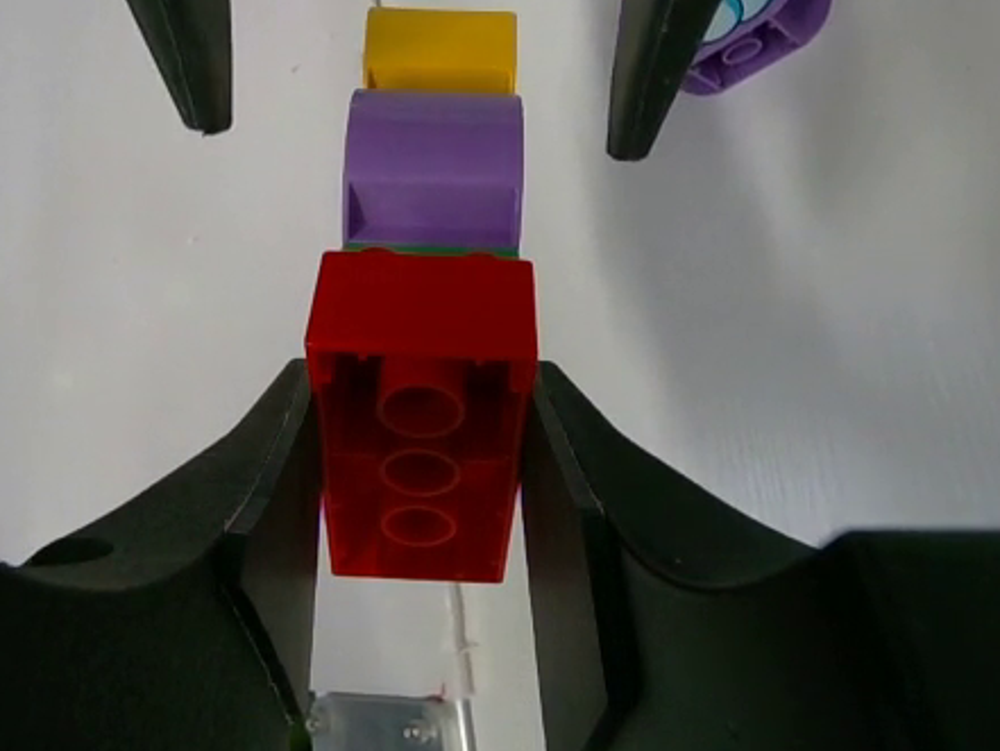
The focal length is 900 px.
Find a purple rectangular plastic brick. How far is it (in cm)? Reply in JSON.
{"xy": [434, 157], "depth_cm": 15.6}
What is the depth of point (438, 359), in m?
0.121
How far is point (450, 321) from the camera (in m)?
0.124
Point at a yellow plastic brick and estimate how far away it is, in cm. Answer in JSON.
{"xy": [418, 48], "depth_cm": 18.5}
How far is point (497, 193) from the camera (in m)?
0.155
